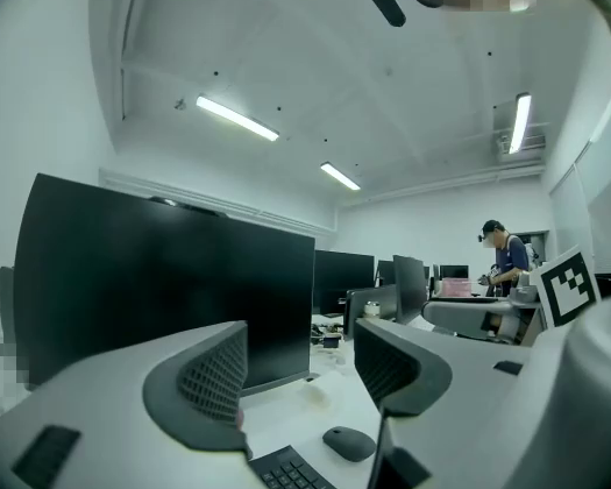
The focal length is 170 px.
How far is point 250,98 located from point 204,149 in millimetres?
1328

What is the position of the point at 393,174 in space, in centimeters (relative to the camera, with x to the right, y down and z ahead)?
(218.7, -172.5, 386.2)

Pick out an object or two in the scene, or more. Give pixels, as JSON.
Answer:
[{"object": "person", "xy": [506, 260]}, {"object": "mouse", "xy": [348, 443]}]

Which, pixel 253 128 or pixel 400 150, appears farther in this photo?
pixel 400 150

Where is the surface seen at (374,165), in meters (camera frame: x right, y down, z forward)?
(1.589, -1.808, 3.671)

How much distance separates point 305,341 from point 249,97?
305.9 cm

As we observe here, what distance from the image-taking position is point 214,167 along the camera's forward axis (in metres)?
2.896

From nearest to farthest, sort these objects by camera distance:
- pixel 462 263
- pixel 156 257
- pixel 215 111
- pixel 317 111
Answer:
pixel 156 257 → pixel 215 111 → pixel 317 111 → pixel 462 263

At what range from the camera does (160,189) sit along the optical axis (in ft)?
7.330

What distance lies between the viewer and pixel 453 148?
2567mm

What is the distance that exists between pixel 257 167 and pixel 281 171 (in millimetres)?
597

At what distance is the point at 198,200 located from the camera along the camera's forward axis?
2673 millimetres

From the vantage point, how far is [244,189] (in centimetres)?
329.7

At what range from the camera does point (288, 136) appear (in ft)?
9.661

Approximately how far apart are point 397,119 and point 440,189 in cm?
197.7

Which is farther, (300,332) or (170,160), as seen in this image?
(170,160)

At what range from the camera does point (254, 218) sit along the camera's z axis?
11.199 ft

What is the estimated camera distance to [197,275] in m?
0.245
